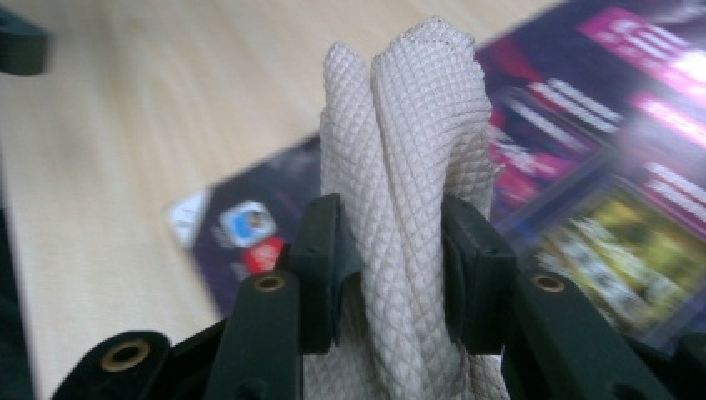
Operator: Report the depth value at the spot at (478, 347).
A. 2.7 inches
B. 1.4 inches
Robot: A
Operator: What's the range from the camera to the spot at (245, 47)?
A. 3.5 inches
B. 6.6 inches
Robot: B
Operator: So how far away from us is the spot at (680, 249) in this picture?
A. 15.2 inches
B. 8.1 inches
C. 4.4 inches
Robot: C
